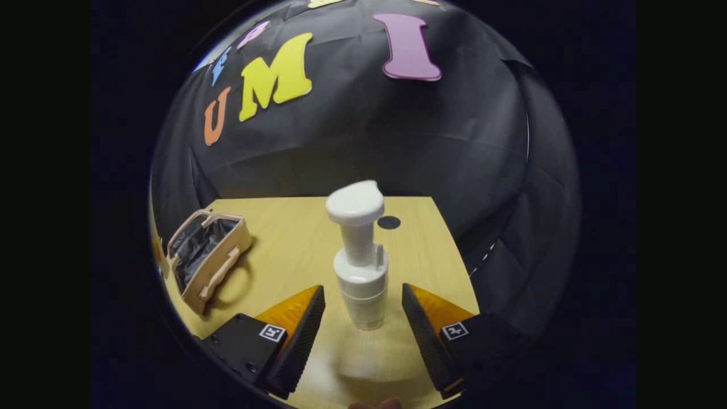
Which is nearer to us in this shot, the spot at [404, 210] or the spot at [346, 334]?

spot at [346, 334]

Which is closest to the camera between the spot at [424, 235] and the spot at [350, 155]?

spot at [424, 235]

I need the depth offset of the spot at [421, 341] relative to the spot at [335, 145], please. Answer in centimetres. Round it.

-48

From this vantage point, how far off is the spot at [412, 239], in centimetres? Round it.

42

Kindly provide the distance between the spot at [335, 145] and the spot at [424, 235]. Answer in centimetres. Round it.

42

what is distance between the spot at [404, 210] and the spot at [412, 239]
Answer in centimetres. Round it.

14

